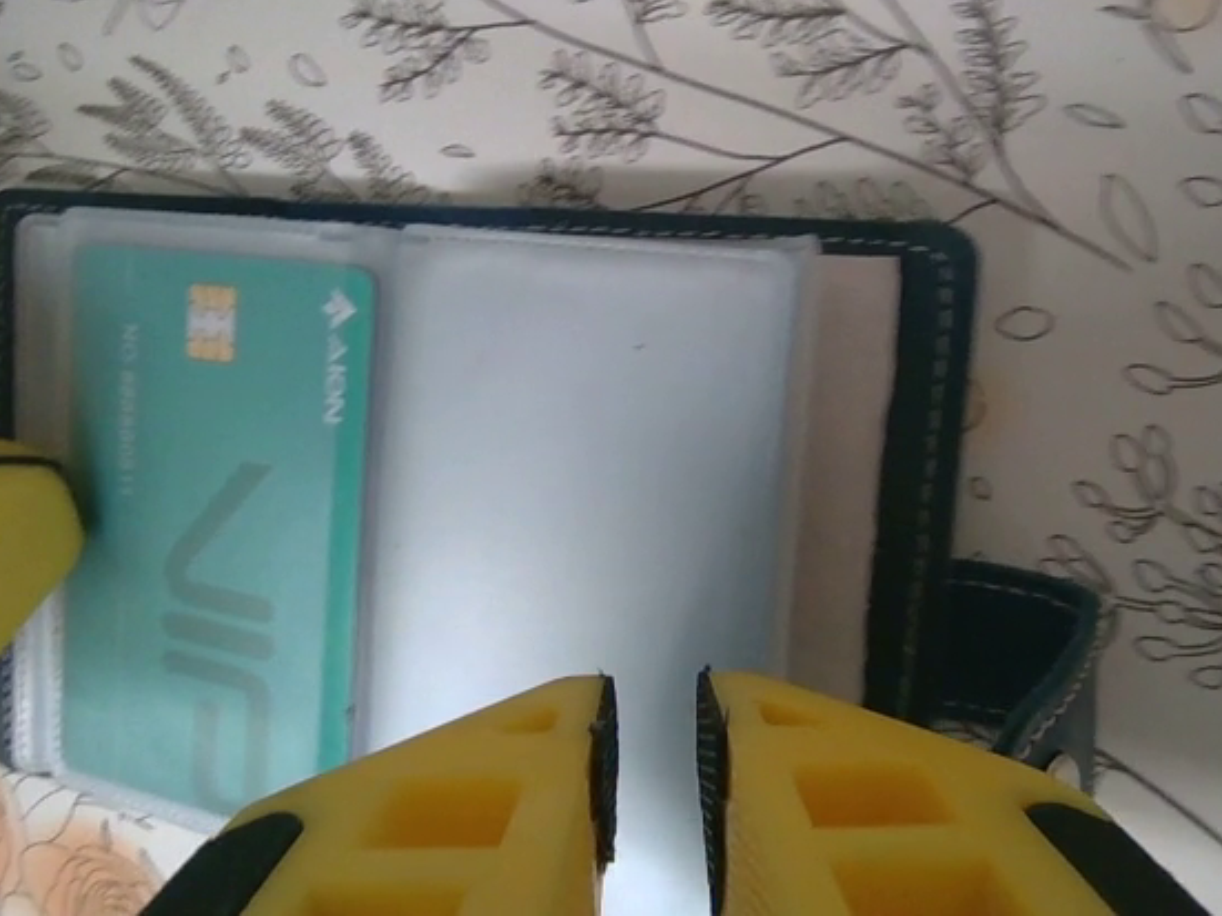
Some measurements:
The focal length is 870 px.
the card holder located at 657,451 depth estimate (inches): 4.2
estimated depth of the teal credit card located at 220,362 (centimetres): 12.5
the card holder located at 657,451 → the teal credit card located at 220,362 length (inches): 2.7
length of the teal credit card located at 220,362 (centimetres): 8.6
